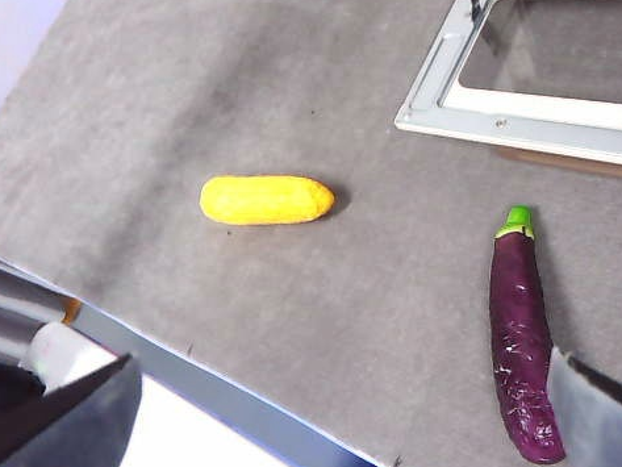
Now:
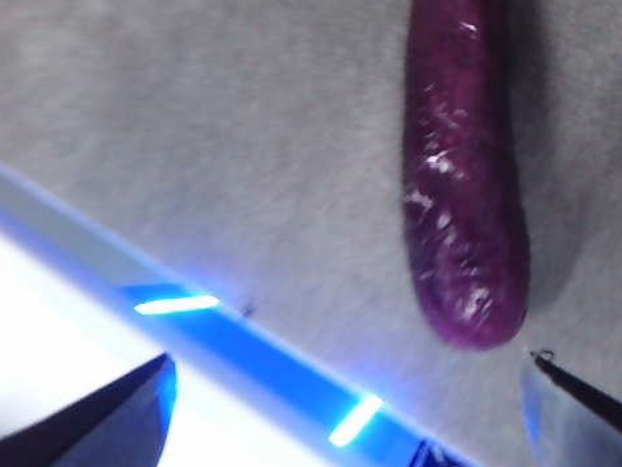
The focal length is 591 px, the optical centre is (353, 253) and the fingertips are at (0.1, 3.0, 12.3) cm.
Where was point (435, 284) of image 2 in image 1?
[518, 416]
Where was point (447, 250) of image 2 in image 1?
[522, 395]
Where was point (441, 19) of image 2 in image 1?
[505, 284]
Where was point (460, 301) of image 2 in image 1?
[533, 426]
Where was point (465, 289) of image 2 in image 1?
[535, 418]
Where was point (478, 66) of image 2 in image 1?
[528, 305]
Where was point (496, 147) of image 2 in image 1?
[543, 344]
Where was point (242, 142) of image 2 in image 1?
[393, 358]
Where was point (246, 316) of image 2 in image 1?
out of view
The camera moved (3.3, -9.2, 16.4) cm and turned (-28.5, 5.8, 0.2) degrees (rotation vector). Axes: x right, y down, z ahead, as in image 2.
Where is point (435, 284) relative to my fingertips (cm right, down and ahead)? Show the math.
Same point in image 1: (518, 416)
Lens distortion: small
With the camera's turn undone = (518, 416) rotated by (28.5, -5.8, -0.2) degrees = (453, 115)
Disparity in y = 115 - 284 = -169 px
Pixels from centre = 115 - 253 = -138 px
Depth = (focal length * move down - pixels from centre * move ahead) / disparity = (591 * (-9.2) - (-138) * 16.4) / (-169) = (-5437.2 - (-2263.2)) / (-169) = -3174 / (-169) = 18.8 cm
Right of the camera = (x - centre x) * depth / focal length = (435 - 353) * 18.8 / 591 = 2.6 cm
Down from the camera = (y - centre y) * depth / focal length = (284 - 253) * 18.8 / 591 = 1.0 cm
Offset = (right, down, depth) - fingertips = (2.6, 1.0, 18.8) - (0.1, 3.0, 12.3) = (2.5, -2.0, 6.5) cm
Between the fingers? no
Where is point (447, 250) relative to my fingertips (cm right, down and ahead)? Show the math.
Same point in image 1: (522, 395)
Lens distortion: small
With the camera's turn undone = (522, 395) rotated by (28.5, -5.8, -0.2) degrees = (459, 94)
Disparity in y = 94 - 250 = -156 px
Pixels from centre = 94 - 253 = -159 px
Depth = (focal length * move down - pixels from centre * move ahead) / disparity = (591 * (-9.2) - (-159) * 16.4) / (-156) = (-5437.2 - (-2607.6)) / (-156) = -2829.6 / (-156) = 18.1 cm
Right of the camera = (x - centre x) * depth / focal length = (447 - 353) * 18.1 / 591 = 2.9 cm
Down from the camera = (y - centre y) * depth / focal length = (250 - 253) * 18.1 / 591 = -0.1 cm
Offset = (right, down, depth) - fingertips = (2.9, -0.1, 18.1) - (0.1, 3.0, 12.3) = (2.8, -3.1, 5.8) cm
Between the fingers? no
